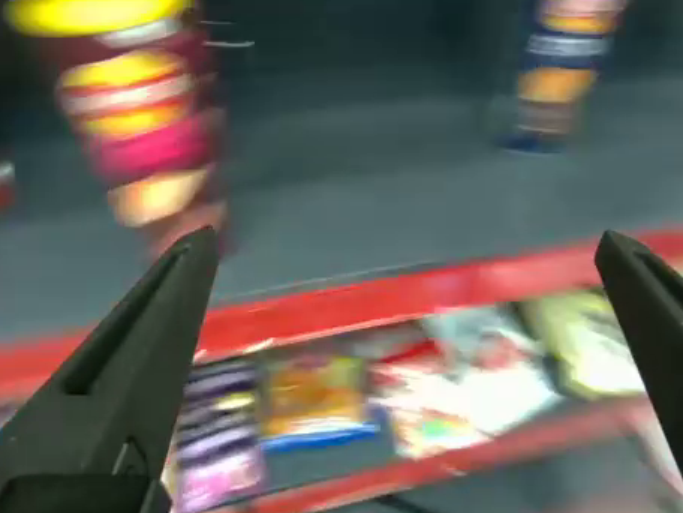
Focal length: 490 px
### Compare the depth of the spot at pixel (x=545, y=51) and the spot at pixel (x=427, y=137). Which is farther?
the spot at pixel (x=427, y=137)

### the camera and the spot at pixel (x=231, y=381) more than 1 meter apart?
no

### So how far away from us is the spot at pixel (x=629, y=461) in this picture?
1.092 meters

### What's the distance from my viewpoint to the spot at pixel (x=559, y=45)?
0.457 meters

### Distance of the spot at pixel (x=361, y=239) from camera < 1 meter?
yes

